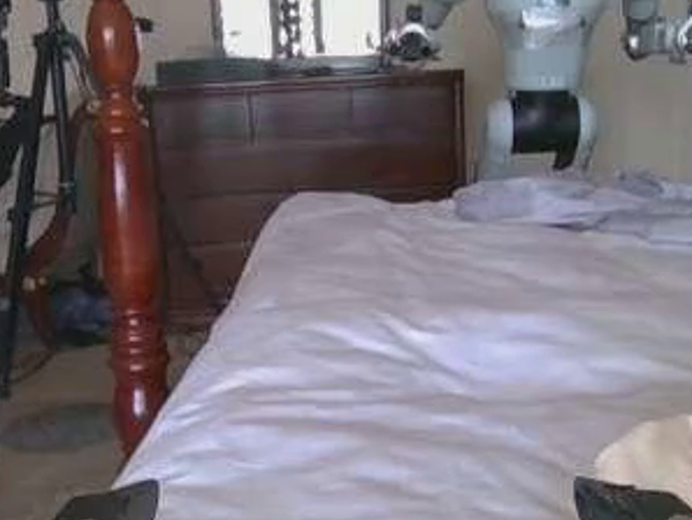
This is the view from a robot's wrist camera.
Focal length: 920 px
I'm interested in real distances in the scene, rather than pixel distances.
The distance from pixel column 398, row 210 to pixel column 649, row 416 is 1.08 m.
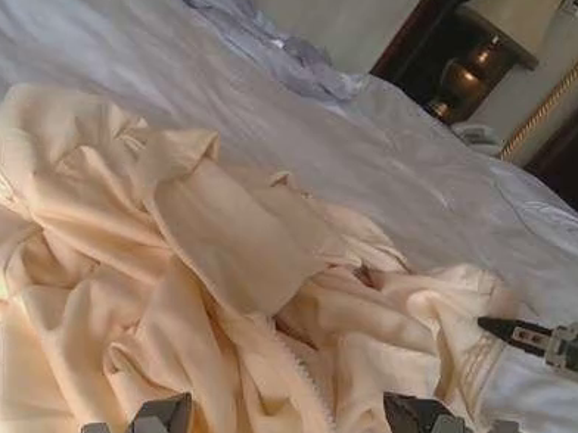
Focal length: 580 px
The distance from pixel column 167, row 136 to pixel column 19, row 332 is 0.19 m.
